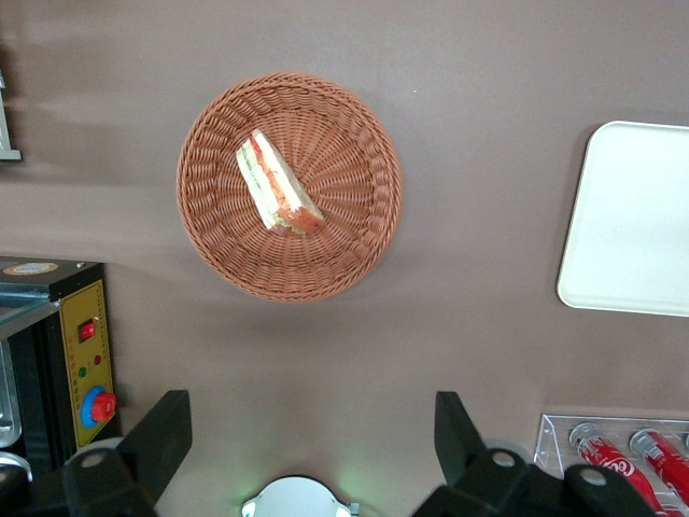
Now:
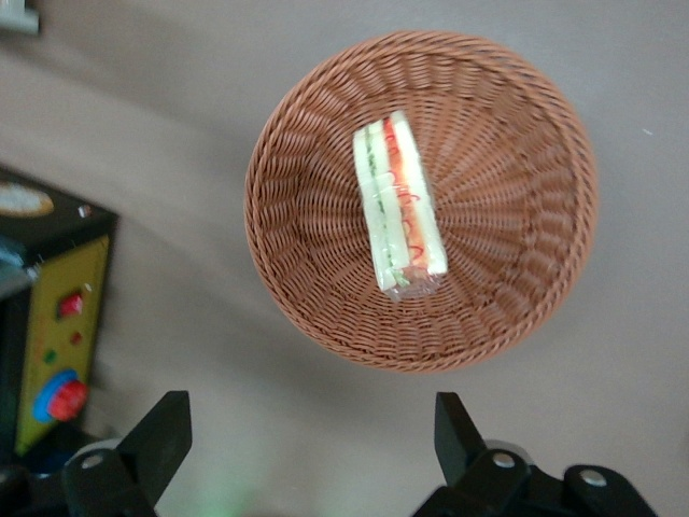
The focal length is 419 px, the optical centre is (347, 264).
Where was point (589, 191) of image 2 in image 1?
[383, 136]
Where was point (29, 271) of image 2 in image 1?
[54, 303]
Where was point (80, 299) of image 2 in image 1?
[93, 326]
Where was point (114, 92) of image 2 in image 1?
[79, 181]
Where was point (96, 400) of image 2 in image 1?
[126, 413]
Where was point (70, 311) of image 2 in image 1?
[88, 335]
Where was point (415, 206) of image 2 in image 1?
[275, 176]
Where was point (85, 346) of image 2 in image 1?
[106, 365]
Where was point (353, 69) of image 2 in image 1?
[217, 114]
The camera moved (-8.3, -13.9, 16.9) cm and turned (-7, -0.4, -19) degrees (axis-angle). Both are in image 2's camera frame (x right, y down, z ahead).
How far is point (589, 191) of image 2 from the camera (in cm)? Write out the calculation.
In image 1: (383, 136)
Lens distortion: small
Without the rotation = (383, 136) rotated by (7, 0.4, 19) degrees = (438, 99)
Shift in x = 438 − 589 = -151 px
Pixels from centre = 438 − 347 = 91 px
Depth = (focal length × move right − pixels from centre × move ahead) / shift = (419 × (-8.3) − 91 × 16.9) / (-151) = (-3477.7 − 1537.9) / (-151) = -5015.6 / (-151) = 33.2 cm
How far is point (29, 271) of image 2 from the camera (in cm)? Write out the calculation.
In image 1: (54, 303)
Lens distortion: small
Without the rotation = (54, 303) rotated by (7, 0.4, 19) degrees = (67, 155)
Shift in y = 155 − 271 = -116 px
Pixels from centre = 155 − 264 = -109 px
Depth = (focal length × move down − pixels from centre × move ahead) / shift = (419 × (-13.9) − (-109) × 16.9) / (-116) = (-5824.1 − (-1842.1)) / (-116) = -3982 / (-116) = 34.3 cm
